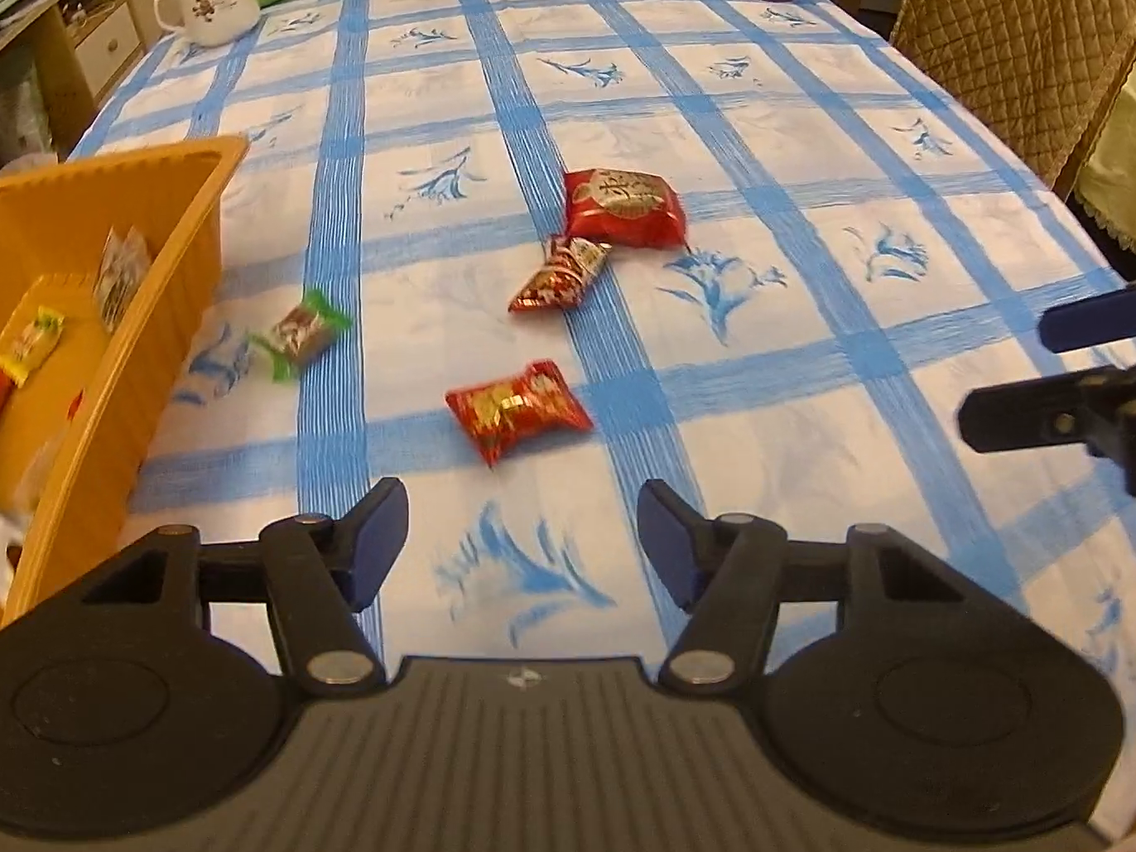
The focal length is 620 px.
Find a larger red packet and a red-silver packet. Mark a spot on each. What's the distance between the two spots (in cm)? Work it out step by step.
Larger red packet: pixel (623, 207), depth ≈ 27.8 cm
Red-silver packet: pixel (562, 274), depth ≈ 26.6 cm
Difference in the image plane ≈ 4.4 cm
Depth difference = 27.8 - 26.6 = 1.2 cm
Total distance = √(difference in the image plane² + depth difference²) = √(4.4² + 1.2²) = 4.6 cm
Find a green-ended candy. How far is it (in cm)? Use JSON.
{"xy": [300, 333], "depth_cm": 25.4}
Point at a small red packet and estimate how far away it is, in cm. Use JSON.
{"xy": [517, 409], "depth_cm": 22.4}
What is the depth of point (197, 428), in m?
0.239
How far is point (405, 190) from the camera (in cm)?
33.7
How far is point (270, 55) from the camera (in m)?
0.486
